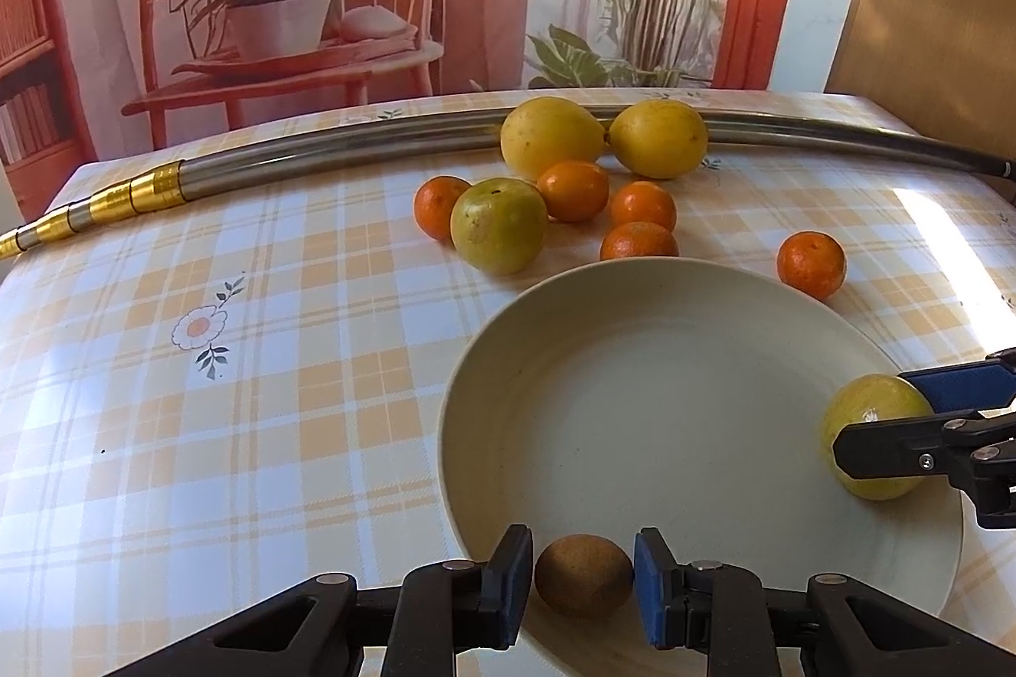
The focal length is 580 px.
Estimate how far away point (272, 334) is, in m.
0.235
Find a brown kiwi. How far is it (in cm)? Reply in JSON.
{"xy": [582, 573], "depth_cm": 13.7}
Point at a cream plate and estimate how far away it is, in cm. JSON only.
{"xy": [667, 376], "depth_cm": 23.6}
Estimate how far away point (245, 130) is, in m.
0.382
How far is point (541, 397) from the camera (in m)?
0.218
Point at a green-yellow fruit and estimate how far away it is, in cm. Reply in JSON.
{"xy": [498, 223], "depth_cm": 24.3}
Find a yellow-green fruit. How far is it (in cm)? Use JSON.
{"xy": [871, 399], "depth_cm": 19.1}
